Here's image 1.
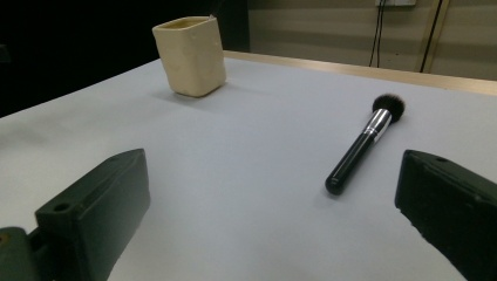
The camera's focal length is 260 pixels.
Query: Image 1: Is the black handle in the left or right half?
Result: right
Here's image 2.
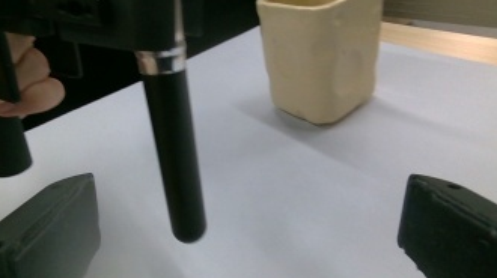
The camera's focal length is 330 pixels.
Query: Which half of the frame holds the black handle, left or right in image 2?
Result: left
